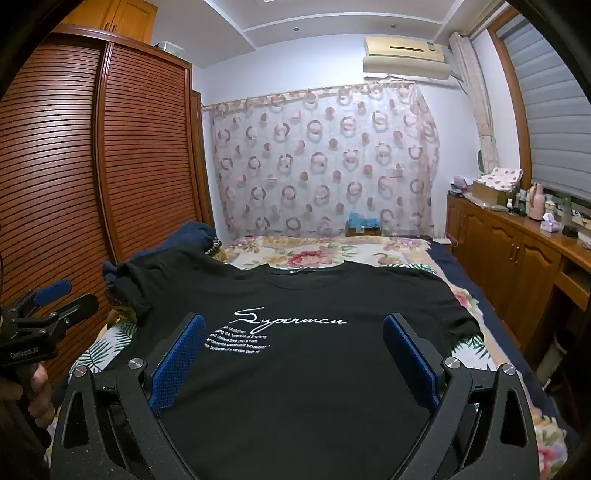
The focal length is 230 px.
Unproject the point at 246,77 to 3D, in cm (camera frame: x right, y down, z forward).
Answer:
(-52.1, -196.7, 198.8)

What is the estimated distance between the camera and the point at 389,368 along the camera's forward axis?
0.805 ft

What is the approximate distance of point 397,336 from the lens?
3.52 inches

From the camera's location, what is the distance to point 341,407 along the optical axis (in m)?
0.206

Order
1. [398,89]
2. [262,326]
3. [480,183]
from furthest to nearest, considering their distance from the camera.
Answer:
[398,89] → [480,183] → [262,326]

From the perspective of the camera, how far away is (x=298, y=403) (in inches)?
8.54

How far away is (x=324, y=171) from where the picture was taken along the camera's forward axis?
7.129 feet

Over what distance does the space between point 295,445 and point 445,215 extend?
243.0cm

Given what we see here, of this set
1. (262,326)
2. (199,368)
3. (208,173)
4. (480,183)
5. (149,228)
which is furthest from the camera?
(208,173)

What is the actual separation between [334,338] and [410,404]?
0.147 metres

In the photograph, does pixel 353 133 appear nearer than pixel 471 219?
No

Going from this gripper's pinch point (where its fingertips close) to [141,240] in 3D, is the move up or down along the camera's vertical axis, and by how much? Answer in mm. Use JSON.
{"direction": "up", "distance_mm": 111}

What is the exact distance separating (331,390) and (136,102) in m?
1.454

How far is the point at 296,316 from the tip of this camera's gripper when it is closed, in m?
0.252

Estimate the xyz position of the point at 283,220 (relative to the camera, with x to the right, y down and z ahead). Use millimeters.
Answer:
(-106, -367, 2448)

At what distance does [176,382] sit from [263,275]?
457mm

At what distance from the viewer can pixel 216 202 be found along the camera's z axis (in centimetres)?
255.1

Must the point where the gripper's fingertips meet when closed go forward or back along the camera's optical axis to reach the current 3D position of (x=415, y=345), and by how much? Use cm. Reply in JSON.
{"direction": "back", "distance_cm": 5.3}

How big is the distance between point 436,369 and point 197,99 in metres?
2.888

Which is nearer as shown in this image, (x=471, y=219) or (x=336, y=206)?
(x=471, y=219)

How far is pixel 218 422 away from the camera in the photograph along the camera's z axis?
0.632ft

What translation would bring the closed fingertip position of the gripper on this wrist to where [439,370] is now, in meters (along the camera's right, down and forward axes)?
(0.049, 0.003, -0.068)

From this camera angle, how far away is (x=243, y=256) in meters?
1.421

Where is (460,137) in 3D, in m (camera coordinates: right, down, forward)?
(1.658, -1.165, 1.635)

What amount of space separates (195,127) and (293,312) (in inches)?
62.90

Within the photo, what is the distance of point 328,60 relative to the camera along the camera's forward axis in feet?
5.644
